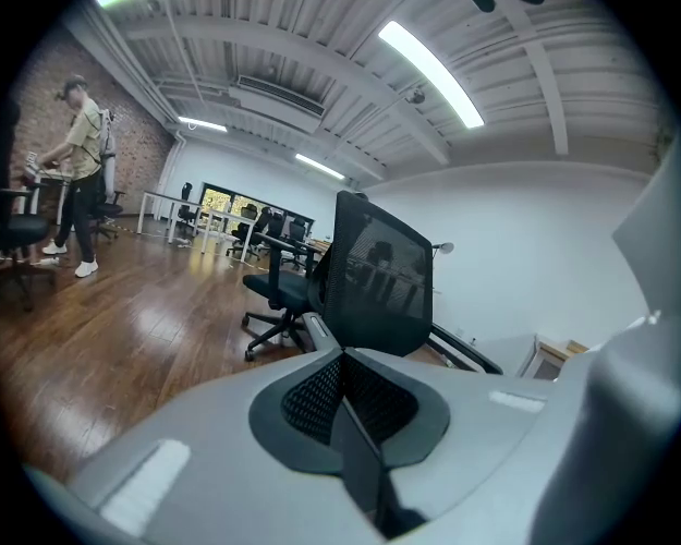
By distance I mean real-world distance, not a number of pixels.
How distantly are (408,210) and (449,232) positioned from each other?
3.353ft

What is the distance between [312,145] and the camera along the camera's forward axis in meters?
3.388

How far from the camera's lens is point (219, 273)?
1.893m

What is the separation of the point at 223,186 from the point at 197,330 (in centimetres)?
459.1

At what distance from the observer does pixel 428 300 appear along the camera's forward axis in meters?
0.600

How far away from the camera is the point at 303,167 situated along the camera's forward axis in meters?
3.919

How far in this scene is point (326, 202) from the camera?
4.950m

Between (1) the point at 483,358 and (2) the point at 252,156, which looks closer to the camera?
(1) the point at 483,358

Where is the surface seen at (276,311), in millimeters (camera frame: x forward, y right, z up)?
(1573, -645, -391)

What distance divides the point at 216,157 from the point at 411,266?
18.168ft

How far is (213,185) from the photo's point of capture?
3.632 m

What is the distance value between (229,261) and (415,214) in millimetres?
3347

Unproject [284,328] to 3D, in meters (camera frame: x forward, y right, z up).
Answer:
(1.085, -0.386, -0.393)

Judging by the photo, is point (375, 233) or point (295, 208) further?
point (295, 208)

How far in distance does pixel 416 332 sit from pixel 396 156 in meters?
3.648

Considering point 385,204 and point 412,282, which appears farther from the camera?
point 385,204

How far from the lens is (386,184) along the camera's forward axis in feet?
11.512

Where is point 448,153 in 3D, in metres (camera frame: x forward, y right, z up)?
(1.989, 1.717, 1.886)

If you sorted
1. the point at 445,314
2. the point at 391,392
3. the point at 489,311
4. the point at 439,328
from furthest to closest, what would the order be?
1. the point at 445,314
2. the point at 489,311
3. the point at 439,328
4. the point at 391,392

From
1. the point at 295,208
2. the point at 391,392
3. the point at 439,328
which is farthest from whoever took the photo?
the point at 295,208

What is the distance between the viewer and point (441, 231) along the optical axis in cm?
219.7

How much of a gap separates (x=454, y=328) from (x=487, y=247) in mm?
1065

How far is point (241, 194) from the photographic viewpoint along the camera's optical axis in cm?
398.7
